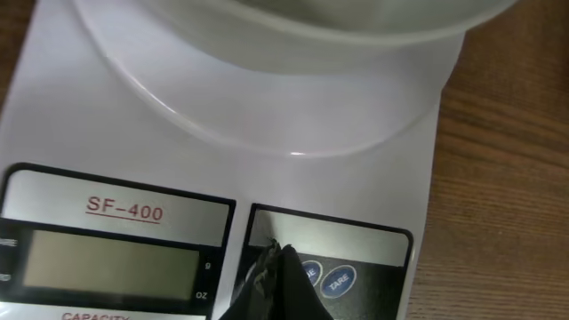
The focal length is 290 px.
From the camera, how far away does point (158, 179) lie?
0.095 meters

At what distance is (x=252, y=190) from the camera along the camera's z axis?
0.333 feet

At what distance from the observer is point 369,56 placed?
0.097 metres

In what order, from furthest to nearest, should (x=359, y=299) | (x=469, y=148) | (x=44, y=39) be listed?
(x=469, y=148)
(x=359, y=299)
(x=44, y=39)

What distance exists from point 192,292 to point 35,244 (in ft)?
0.164

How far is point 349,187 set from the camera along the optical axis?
11.0cm

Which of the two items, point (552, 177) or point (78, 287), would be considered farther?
point (552, 177)

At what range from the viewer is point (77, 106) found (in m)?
0.088

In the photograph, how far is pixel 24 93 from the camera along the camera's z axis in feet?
0.282

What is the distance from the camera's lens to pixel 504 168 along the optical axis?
0.162 m

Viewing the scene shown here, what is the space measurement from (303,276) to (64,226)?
76 millimetres

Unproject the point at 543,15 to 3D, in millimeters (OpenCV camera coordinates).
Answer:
(165, -92, 183)

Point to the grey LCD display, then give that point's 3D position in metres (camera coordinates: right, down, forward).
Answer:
(112, 261), at (-0.056, 0.033, 0.093)

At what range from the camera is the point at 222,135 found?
0.093 m

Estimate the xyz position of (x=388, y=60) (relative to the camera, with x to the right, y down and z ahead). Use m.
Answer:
(0.037, -0.036, 0.102)

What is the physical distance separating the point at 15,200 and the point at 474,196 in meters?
0.196

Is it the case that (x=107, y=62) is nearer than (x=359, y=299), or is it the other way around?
(x=107, y=62)
